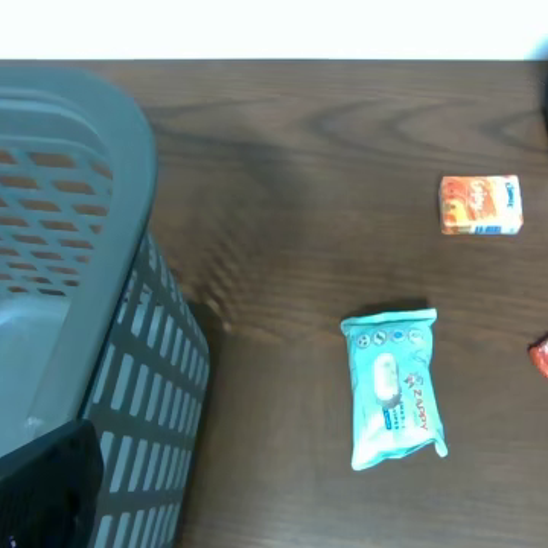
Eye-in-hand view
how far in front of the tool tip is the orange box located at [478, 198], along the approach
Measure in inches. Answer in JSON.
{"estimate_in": 15.4}

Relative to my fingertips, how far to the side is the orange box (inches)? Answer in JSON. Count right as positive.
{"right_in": 5.6}

